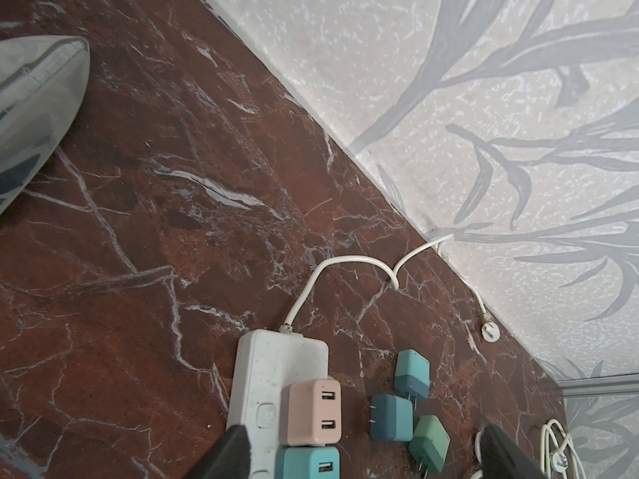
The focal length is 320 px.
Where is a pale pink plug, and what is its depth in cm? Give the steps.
Location: (314, 409)
Endpoints: (288, 412), (340, 411)
Span in the image = √((340 − 288)² + (412 − 411)²) = 52 px
Actual span ≈ 3.9 cm
Distance = focal length × actual span / span in the image = 320 × 3.9 / 52 = 24.0 cm
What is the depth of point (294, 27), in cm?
41.1
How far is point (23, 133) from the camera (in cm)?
20.8
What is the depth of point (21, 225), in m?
0.205
